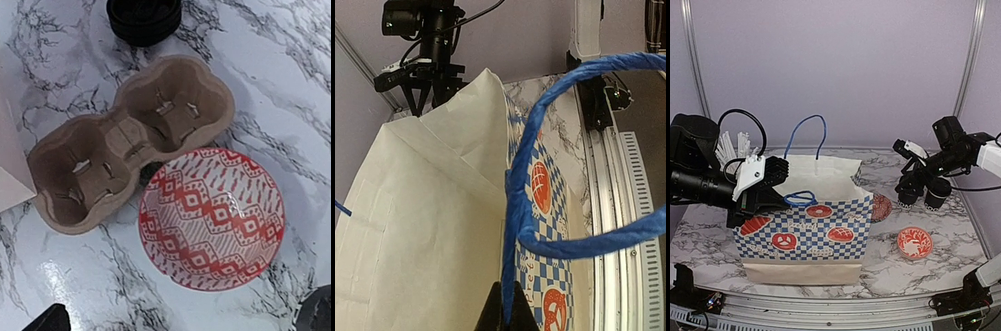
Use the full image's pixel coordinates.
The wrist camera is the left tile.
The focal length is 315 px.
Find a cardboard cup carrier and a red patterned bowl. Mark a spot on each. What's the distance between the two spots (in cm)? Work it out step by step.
Cardboard cup carrier: pixel (132, 139), depth: about 28.8 cm
Red patterned bowl: pixel (210, 219), depth: about 29.2 cm
Difference in the image plane: about 10.3 cm
Depth difference = 29.2 - 28.8 = 0.4 cm
Total distance = sqrt(difference in the image plane^2 + depth difference^2) = sqrt(10.3^2 + 0.4^2) = 10.3 cm
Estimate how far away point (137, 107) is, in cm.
31.3
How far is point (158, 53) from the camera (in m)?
0.37
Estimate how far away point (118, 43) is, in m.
0.37
